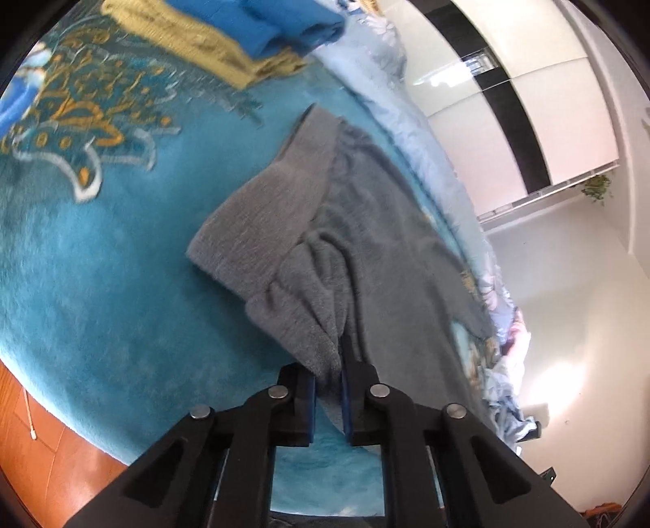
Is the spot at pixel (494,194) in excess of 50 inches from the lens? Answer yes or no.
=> Yes.
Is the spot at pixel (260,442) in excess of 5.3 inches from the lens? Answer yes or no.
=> No.
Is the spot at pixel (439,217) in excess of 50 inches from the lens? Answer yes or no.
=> No.
